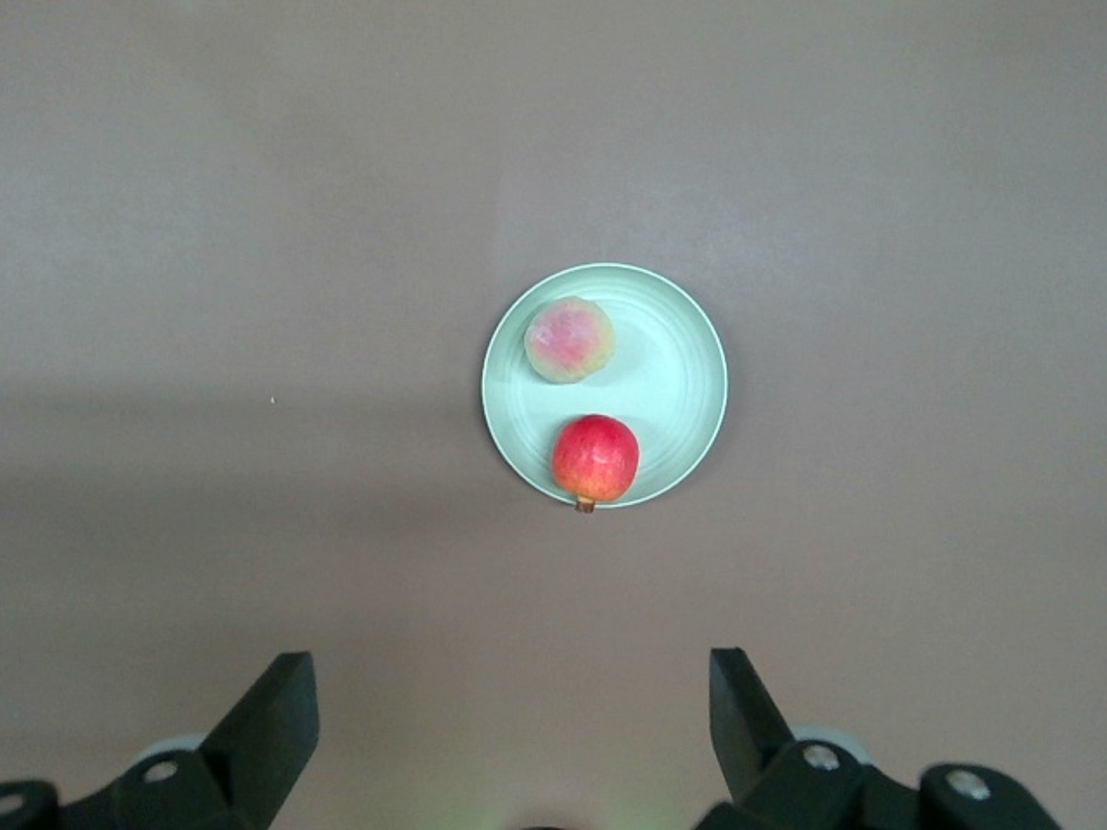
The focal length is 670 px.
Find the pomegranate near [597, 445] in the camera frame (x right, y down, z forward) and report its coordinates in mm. 34, 24, 574
